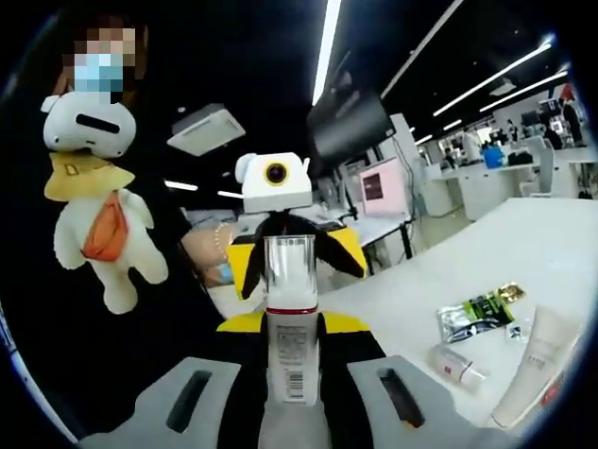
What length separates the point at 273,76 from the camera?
2.11 metres

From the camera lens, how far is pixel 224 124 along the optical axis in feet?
7.98

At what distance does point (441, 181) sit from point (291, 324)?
4.00 meters

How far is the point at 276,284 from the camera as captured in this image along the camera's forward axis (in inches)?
3.92

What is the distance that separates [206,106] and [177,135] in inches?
22.85

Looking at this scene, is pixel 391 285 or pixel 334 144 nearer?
pixel 391 285

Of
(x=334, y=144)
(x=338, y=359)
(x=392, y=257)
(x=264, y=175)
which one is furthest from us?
(x=392, y=257)

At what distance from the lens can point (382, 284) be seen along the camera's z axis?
22.40 inches

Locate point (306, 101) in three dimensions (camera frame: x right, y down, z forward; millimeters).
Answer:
(134, -2009, 2838)

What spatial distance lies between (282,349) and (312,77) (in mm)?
3062

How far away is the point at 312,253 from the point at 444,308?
16.56 inches

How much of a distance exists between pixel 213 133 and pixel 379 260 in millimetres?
2876

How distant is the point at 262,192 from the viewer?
0.21 meters

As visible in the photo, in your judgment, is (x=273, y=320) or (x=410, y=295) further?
(x=410, y=295)

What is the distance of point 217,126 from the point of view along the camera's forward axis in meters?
2.42

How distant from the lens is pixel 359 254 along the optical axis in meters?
0.14

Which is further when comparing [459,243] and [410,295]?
[459,243]

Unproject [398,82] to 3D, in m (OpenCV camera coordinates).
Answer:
(1.904, -2.692, 2.754)

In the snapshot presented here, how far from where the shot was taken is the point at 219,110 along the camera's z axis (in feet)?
7.11

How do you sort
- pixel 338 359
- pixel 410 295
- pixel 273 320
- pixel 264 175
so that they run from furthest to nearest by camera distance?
pixel 410 295
pixel 264 175
pixel 273 320
pixel 338 359

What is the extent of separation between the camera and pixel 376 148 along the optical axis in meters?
0.83

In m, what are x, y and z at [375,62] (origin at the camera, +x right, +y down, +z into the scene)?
(1.210, -2.516, 2.192)

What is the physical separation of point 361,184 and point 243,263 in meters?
0.97
